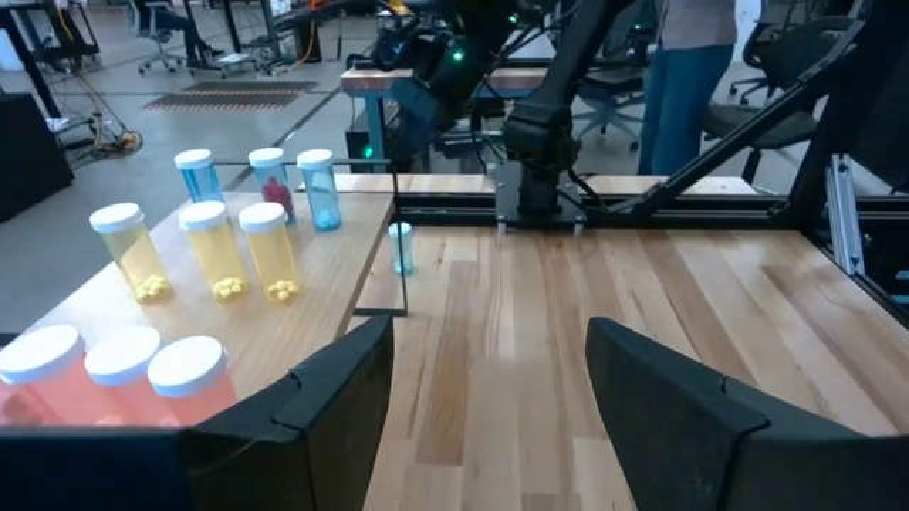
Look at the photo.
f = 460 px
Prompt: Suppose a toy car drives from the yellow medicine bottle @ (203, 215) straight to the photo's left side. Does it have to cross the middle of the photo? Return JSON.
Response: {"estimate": "no"}

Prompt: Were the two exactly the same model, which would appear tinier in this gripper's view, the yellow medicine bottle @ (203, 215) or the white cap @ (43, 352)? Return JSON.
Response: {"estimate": "the yellow medicine bottle"}

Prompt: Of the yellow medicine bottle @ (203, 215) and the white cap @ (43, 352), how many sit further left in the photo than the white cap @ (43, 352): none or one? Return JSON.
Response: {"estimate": "none"}

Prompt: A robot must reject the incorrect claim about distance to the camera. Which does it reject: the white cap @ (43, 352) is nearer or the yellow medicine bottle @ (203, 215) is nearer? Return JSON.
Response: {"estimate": "the yellow medicine bottle is nearer"}

